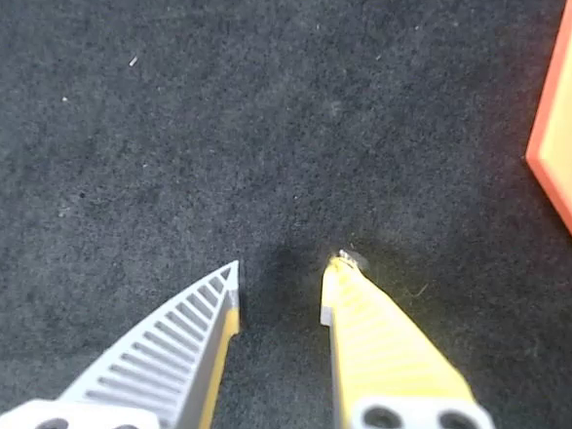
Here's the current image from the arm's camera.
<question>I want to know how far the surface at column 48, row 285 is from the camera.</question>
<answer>The surface at column 48, row 285 sits about 0.137 m away.</answer>
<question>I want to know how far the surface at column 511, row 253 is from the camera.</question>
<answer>The surface at column 511, row 253 sits about 0.130 m away.</answer>
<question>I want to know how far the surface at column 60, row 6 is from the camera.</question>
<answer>The surface at column 60, row 6 sits about 0.129 m away.</answer>
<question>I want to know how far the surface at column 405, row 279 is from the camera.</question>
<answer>The surface at column 405, row 279 sits about 0.132 m away.</answer>
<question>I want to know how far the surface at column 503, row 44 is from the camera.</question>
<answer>The surface at column 503, row 44 sits about 0.125 m away.</answer>
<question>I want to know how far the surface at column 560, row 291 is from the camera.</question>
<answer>The surface at column 560, row 291 sits about 0.131 m away.</answer>
